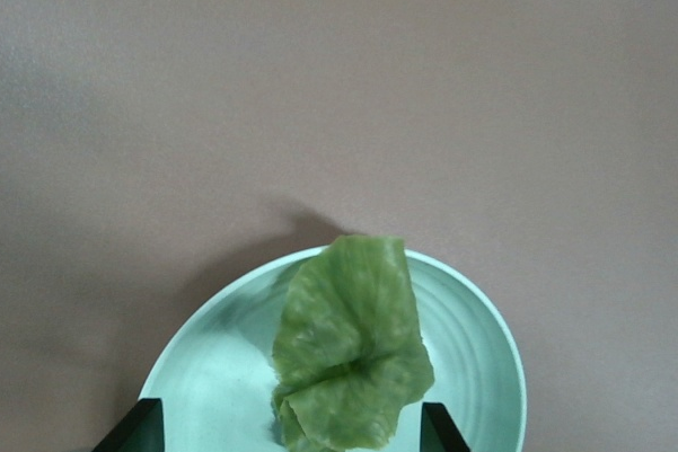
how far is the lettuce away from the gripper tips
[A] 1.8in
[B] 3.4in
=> A
